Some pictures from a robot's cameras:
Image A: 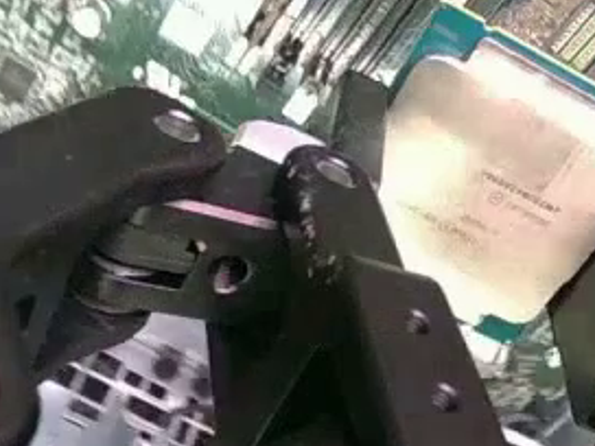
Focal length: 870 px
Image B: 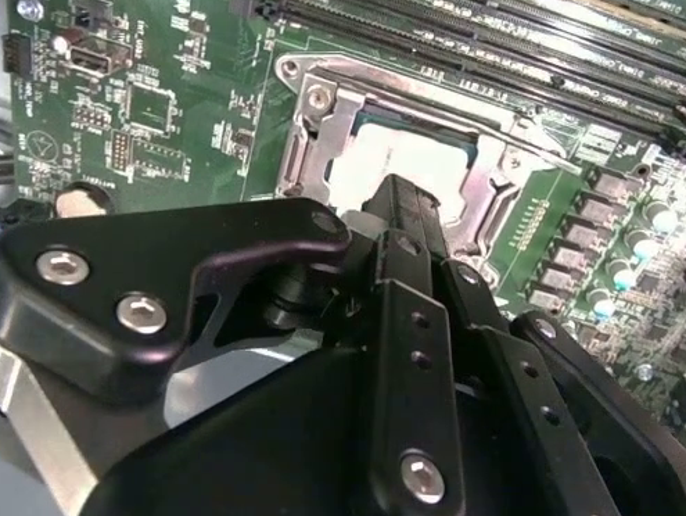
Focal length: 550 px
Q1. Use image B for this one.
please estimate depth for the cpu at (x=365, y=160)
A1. 19.0cm.

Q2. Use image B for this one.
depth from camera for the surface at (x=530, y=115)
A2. 18.0cm.

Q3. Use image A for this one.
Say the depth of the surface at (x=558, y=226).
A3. 14.0cm.

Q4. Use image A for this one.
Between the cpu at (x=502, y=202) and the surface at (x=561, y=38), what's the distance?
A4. 12.3cm.

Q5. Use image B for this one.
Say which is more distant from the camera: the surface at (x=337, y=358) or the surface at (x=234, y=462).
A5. The surface at (x=337, y=358).

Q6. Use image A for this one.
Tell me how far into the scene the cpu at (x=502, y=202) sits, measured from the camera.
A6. 14.0cm.

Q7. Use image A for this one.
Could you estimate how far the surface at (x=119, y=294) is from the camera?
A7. 10.2cm.

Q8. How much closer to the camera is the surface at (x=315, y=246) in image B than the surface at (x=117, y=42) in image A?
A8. 16.5cm.

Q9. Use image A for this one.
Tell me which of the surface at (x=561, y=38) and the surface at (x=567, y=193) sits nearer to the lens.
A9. The surface at (x=567, y=193).

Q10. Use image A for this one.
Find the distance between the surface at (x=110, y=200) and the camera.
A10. 9.2cm.

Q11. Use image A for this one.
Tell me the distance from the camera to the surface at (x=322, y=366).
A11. 8.9cm.

